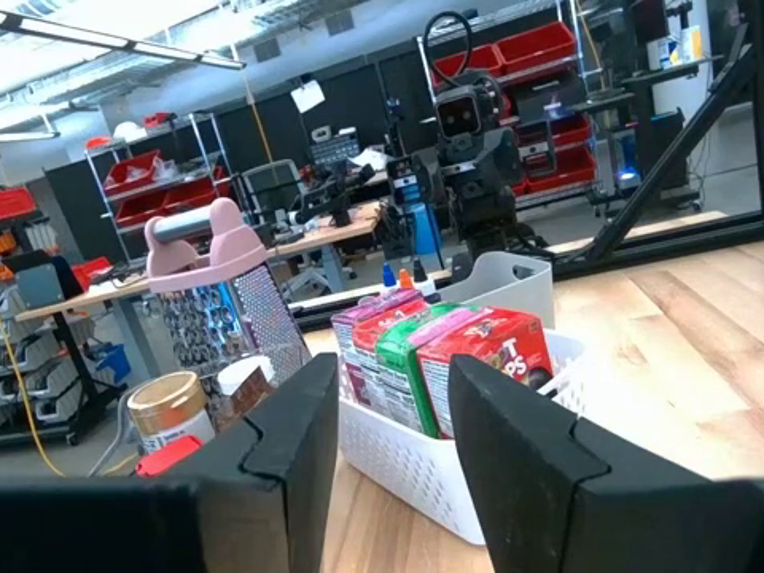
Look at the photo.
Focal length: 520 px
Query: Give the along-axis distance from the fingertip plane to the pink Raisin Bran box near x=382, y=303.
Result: 30.6 centimetres
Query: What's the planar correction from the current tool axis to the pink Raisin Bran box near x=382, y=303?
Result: Right 1.6 centimetres, then down 10.1 centimetres
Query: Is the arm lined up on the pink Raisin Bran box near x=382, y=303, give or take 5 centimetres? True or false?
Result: False
